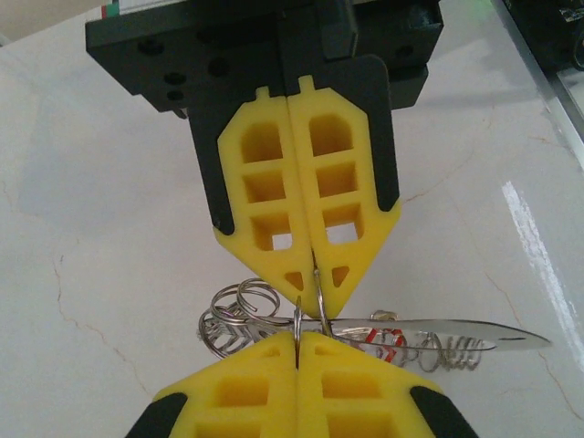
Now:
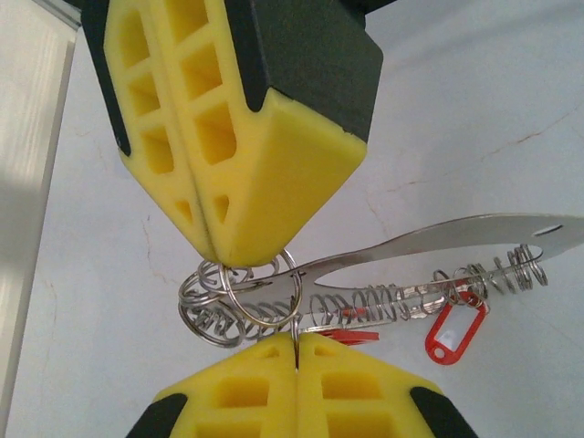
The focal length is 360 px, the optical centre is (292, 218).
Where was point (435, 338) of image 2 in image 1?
hidden
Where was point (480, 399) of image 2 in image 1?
hidden
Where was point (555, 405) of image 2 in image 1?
hidden
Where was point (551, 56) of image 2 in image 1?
[429, 135]
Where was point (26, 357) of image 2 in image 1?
out of view
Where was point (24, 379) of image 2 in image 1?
out of view
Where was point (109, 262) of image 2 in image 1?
[8, 307]
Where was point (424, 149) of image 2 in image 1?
hidden
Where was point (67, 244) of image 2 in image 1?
out of view
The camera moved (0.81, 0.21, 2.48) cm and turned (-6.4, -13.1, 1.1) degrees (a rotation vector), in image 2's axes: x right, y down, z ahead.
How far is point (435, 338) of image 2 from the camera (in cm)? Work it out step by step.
In image 1: hidden, so can't triangulate
Estimated depth ≈ 22.6 cm
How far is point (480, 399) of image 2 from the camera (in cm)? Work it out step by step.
In image 1: hidden, so can't triangulate
Estimated depth ≈ 20.6 cm
